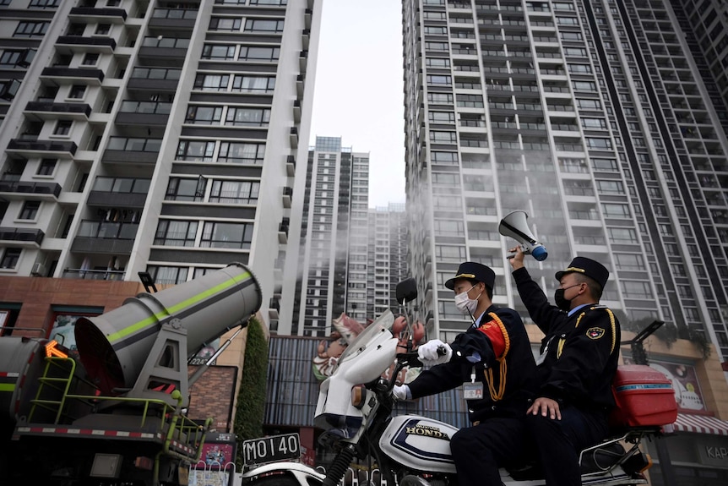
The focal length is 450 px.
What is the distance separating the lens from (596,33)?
53906mm

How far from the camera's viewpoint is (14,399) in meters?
5.08

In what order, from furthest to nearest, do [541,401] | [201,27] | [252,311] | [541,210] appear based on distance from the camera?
[541,210], [201,27], [252,311], [541,401]

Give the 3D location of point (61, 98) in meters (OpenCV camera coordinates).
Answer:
(-18.70, -8.92, 27.95)

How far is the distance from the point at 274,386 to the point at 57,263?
13144 millimetres

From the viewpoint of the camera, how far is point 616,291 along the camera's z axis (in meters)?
38.8

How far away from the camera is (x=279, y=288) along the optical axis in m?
32.8

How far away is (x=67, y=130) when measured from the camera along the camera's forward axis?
2733 cm

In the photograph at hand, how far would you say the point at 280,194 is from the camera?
104ft

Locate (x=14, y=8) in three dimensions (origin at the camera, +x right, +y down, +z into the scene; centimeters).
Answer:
(-2396, -1605, 3106)

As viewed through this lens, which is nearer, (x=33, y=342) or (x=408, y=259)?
(x=33, y=342)

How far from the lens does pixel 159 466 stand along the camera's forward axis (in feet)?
17.4

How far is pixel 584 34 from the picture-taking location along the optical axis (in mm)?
50312

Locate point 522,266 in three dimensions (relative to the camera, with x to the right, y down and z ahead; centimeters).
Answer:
(163, 24, 466)

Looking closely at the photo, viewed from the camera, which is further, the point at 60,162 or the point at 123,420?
the point at 60,162

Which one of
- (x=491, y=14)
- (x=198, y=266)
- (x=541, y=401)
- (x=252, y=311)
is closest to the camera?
(x=541, y=401)

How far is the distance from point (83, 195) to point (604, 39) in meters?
56.7

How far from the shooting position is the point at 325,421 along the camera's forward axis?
3119 mm

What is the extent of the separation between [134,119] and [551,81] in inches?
1599

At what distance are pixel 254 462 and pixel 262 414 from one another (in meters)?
19.7

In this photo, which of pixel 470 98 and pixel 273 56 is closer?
pixel 273 56

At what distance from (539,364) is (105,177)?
2767 centimetres

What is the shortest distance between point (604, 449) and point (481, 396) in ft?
2.97
